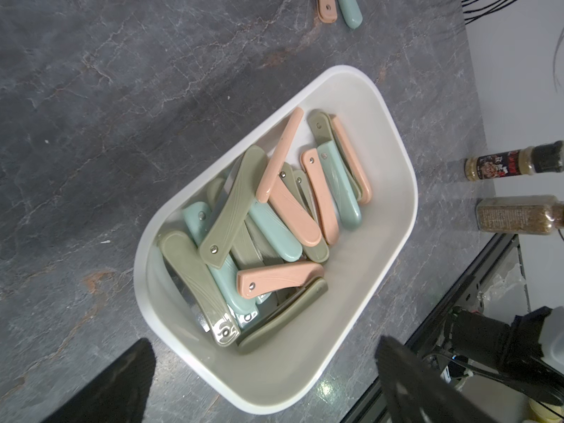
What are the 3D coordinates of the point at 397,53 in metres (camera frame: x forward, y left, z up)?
(0.343, -0.158, 0.205)

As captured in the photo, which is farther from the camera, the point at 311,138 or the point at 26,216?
the point at 311,138

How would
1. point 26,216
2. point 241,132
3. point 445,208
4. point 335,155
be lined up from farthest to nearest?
point 445,208 → point 335,155 → point 241,132 → point 26,216

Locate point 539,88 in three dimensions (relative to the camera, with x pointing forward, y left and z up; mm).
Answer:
(441, -435, 196)

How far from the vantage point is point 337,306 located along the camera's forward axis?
0.214m

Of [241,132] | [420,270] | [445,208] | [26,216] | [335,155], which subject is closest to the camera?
[26,216]

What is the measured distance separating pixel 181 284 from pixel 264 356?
9.2 centimetres

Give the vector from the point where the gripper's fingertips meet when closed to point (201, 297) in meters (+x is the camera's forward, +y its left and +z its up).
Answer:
(0.082, 0.055, -0.010)

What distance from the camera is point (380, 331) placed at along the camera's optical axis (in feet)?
1.058

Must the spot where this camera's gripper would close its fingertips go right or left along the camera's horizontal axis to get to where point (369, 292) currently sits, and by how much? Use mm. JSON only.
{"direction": "right", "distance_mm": 82}

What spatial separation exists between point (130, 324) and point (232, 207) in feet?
0.373

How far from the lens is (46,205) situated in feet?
0.477

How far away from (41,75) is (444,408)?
9.96 inches

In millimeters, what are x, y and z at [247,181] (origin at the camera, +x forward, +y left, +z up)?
(191, 29, 23)

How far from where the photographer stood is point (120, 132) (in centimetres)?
16.8

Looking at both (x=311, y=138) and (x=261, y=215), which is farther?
(x=311, y=138)

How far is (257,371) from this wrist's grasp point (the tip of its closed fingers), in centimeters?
11.3

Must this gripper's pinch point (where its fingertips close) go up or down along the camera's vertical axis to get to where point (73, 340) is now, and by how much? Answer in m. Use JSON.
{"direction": "down", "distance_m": 0.033}

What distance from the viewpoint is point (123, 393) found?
0.231 ft

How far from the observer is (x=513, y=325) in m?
0.344

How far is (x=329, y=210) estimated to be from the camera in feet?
0.842

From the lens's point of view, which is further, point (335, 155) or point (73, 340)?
point (335, 155)

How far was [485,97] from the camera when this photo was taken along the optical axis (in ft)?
1.590

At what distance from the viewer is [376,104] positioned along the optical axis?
0.733 ft

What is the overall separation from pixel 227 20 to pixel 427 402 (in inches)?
10.72

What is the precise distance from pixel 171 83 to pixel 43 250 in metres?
0.146

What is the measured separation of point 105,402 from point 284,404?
0.452 feet
